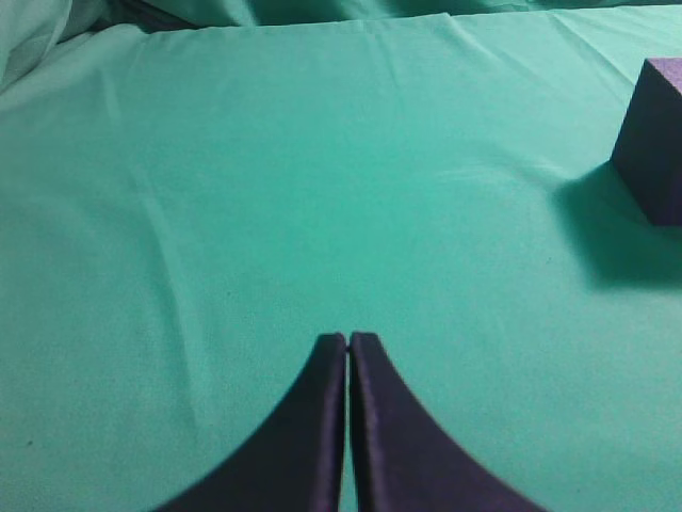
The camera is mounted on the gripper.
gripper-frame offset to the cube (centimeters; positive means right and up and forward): +19.1, +1.2, +23.2
